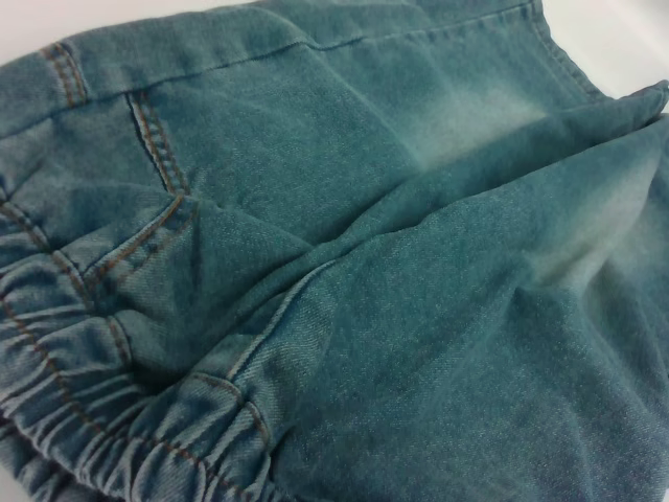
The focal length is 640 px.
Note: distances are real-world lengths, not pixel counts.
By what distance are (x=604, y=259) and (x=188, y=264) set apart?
0.234 metres

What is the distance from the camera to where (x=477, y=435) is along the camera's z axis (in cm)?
25.6

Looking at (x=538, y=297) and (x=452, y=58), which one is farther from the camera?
(x=452, y=58)

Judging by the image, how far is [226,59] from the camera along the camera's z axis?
0.297 meters

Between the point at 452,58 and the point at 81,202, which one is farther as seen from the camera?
the point at 452,58

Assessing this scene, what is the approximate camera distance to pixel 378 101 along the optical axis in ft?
1.185

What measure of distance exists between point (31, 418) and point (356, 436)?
0.346 ft

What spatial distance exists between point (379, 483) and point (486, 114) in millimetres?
272

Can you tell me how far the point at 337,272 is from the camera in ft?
0.813

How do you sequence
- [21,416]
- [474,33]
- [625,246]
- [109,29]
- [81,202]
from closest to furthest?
[21,416]
[81,202]
[109,29]
[625,246]
[474,33]

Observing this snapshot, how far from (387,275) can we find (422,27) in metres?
0.243

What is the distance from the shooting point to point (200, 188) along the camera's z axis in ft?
0.840

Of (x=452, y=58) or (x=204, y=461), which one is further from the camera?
(x=452, y=58)

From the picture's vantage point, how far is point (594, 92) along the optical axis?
510mm

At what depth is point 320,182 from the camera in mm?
297

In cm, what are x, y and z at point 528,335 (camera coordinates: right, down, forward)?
(9.2, 3.7, 29.4)

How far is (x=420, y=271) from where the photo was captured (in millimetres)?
271

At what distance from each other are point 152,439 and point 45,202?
8.3 cm

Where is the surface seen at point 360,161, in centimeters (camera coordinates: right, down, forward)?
(1.7, -4.7, 31.8)

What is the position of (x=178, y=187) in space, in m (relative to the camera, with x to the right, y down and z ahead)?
(-0.058, -0.026, 0.248)

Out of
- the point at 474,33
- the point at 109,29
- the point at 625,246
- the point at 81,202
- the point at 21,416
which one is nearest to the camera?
the point at 21,416

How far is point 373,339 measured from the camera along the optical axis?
0.247m

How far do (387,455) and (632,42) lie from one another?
53.6 centimetres
